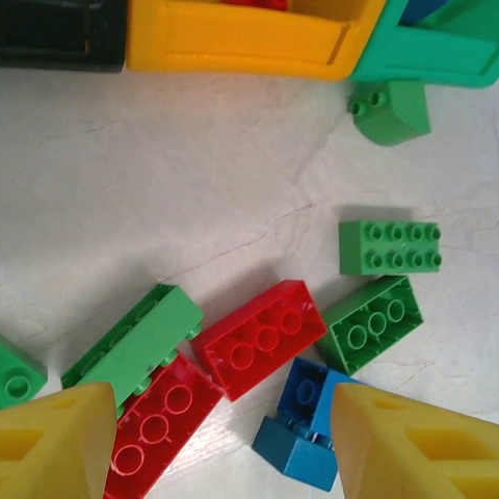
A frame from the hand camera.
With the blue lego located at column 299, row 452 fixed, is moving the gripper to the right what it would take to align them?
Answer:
Yep
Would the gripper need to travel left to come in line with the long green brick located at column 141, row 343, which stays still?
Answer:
Yep
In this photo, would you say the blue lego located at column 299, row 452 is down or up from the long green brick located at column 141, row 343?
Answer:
down
